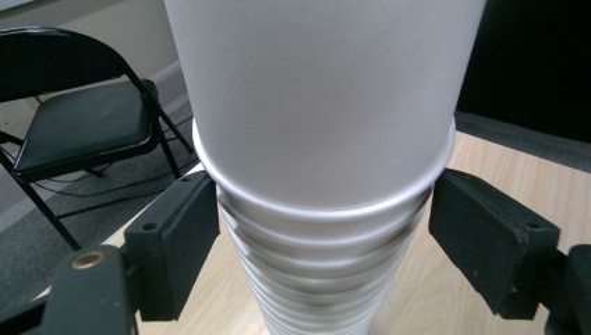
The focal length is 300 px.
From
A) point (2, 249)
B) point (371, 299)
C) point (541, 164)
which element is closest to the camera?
point (371, 299)

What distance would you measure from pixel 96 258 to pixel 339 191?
5.3 centimetres

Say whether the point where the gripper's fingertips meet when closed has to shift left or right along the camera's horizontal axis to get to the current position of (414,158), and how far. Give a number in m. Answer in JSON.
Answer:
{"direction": "right", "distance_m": 0.018}

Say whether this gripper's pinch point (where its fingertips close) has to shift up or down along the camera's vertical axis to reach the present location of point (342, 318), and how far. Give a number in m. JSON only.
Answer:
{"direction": "down", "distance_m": 0.058}

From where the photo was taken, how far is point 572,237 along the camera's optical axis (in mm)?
337

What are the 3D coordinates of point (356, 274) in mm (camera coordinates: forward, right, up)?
(93, 18, -33)

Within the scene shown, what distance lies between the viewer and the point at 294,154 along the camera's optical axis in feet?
0.207

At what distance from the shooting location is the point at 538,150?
1255 millimetres

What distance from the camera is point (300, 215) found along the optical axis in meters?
0.073

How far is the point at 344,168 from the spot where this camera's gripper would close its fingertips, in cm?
4.9

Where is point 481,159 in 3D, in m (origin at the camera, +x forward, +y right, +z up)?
(0.426, 0.263, 0.011)

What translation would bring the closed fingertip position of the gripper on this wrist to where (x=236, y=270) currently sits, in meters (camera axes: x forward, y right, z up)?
(0.226, -0.077, -0.107)

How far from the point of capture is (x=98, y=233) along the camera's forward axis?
1167 mm

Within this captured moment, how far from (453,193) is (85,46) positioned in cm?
80.7

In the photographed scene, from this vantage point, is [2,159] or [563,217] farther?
[2,159]

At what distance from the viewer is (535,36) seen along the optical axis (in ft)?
3.552

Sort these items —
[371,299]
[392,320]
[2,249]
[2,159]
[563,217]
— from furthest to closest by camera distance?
1. [2,249]
2. [2,159]
3. [563,217]
4. [392,320]
5. [371,299]

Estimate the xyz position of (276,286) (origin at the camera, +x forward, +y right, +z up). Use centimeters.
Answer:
(11.1, -0.7, -4.4)

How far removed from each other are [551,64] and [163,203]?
58.06 inches

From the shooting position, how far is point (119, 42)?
4.500ft

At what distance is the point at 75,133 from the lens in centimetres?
91.8

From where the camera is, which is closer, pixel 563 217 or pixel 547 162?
pixel 563 217

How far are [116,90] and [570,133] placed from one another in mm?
1761

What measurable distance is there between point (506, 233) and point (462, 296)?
0.955ft

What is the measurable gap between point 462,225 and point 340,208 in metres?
0.035

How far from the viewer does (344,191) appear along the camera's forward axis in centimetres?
6.9

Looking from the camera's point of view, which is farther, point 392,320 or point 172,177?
point 172,177
